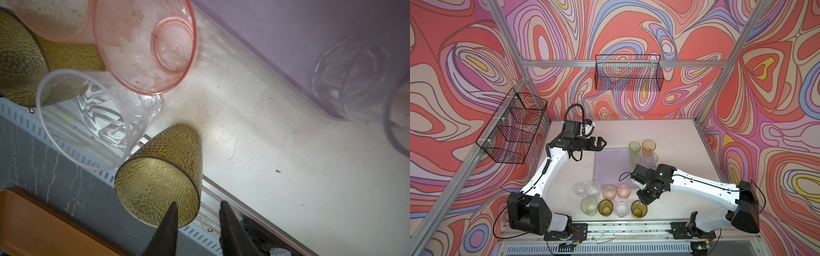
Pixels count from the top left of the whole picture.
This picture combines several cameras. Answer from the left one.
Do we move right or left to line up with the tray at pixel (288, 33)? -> right
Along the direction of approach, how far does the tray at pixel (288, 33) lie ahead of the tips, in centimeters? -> 10.6 centimeters
